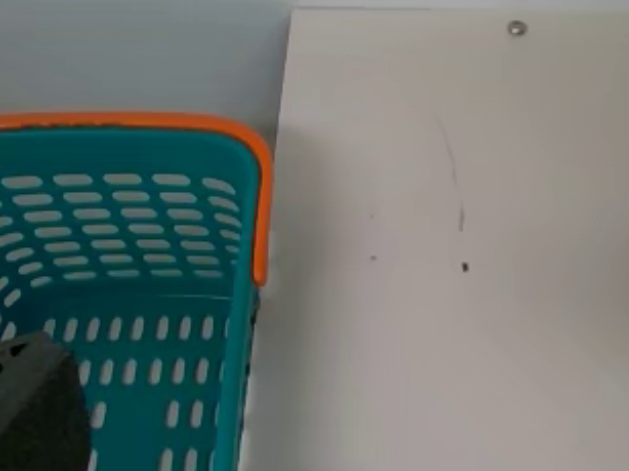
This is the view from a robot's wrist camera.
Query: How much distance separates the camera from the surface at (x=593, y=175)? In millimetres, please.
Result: 512 mm
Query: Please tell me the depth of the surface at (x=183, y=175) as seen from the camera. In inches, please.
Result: 21.5 in
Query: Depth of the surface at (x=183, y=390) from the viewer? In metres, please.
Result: 0.613 m
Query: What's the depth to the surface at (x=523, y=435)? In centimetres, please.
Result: 43.0 cm
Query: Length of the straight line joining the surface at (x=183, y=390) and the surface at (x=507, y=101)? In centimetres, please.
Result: 31.8 cm
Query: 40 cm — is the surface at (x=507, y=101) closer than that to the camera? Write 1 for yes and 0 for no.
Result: 0
